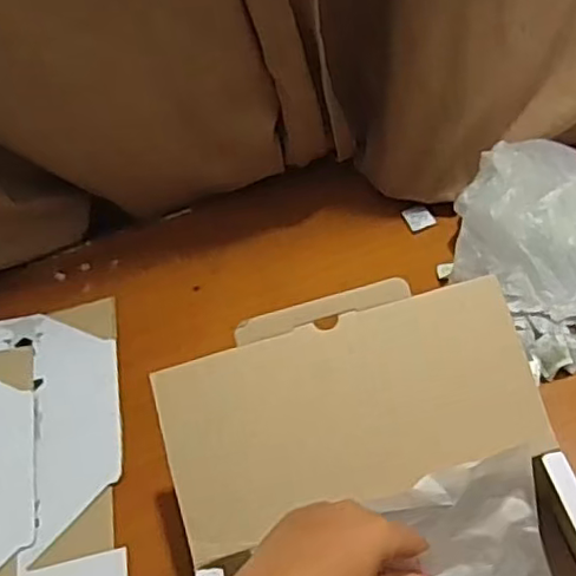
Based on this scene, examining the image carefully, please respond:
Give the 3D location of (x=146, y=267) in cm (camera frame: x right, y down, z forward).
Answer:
(-15.2, -2.1, 82.5)

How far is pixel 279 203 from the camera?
858 mm

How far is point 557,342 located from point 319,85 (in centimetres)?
33.9

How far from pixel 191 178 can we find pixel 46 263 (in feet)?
0.673

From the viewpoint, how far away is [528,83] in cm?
71.7

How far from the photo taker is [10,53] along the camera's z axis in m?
0.633

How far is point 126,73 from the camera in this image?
68.6 centimetres

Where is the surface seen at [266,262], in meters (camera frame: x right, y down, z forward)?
(-0.022, -0.026, 0.810)

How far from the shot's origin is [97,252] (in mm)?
860

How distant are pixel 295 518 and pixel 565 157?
44.4 cm

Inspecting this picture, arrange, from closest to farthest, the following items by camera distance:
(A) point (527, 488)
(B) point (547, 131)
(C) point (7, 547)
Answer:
1. (A) point (527, 488)
2. (C) point (7, 547)
3. (B) point (547, 131)

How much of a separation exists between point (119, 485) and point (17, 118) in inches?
13.29

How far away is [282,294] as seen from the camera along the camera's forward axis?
78.0 cm

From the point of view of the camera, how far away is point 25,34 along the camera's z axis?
2.061ft

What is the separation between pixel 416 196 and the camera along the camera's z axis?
80.5 centimetres

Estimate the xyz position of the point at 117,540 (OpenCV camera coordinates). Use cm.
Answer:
(-14.6, 22.1, 63.7)

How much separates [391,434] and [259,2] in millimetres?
393

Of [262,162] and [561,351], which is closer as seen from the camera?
[561,351]

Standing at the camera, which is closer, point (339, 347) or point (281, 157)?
point (339, 347)

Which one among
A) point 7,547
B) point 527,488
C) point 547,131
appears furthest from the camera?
point 547,131

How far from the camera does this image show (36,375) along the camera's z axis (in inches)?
29.73

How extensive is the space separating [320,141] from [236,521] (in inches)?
17.01

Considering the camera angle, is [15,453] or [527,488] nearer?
[527,488]
